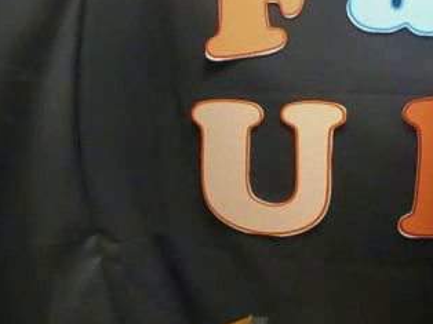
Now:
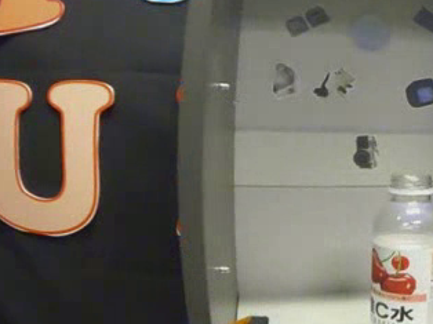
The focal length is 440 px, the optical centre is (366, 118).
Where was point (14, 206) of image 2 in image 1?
[241, 211]
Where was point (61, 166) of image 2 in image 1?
[293, 175]
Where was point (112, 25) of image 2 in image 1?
[334, 52]
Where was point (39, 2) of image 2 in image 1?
[260, 30]
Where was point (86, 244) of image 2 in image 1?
[312, 243]
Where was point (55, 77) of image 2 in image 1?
[287, 98]
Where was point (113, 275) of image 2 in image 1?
[338, 265]
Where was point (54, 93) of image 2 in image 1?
[287, 112]
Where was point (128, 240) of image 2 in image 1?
[356, 235]
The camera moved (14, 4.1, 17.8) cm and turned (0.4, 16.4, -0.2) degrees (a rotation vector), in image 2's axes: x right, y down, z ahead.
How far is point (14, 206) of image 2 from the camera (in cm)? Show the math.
In image 1: (241, 211)
Lens distortion: too large to triangulate
Depth by eye ~ 59.5 cm
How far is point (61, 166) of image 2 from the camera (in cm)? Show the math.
In image 1: (293, 175)
Lens distortion: too large to triangulate
Depth by eye ~ 63.1 cm
